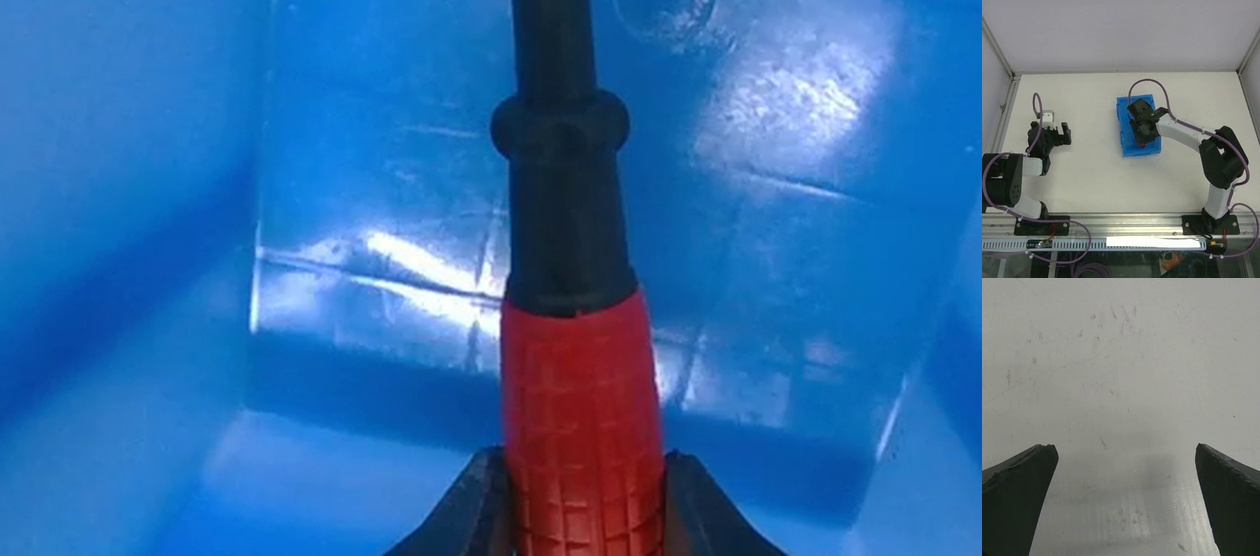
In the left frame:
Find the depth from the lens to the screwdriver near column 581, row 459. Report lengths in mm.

Approximately 124 mm

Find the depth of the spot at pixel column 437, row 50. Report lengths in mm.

Approximately 166 mm

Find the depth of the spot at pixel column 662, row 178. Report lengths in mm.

Approximately 169 mm

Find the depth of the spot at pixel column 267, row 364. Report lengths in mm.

Approximately 190 mm

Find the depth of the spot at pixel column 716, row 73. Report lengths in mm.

Approximately 161 mm

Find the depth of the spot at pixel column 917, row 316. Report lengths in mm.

Approximately 173 mm

